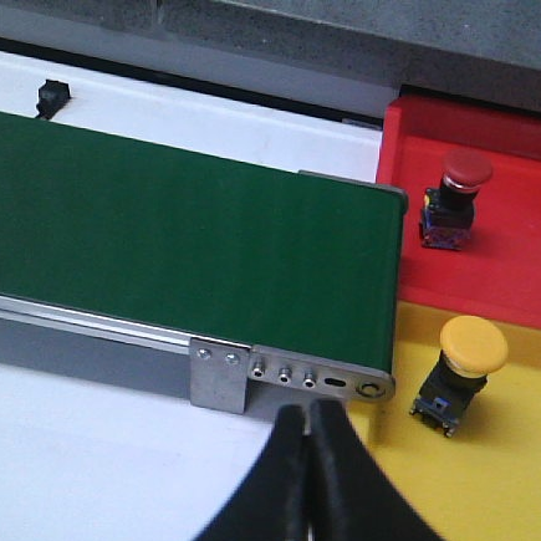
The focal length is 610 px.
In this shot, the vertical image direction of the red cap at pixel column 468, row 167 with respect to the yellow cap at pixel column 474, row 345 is up.
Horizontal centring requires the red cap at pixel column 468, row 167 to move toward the left.
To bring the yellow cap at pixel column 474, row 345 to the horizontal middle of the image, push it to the left.
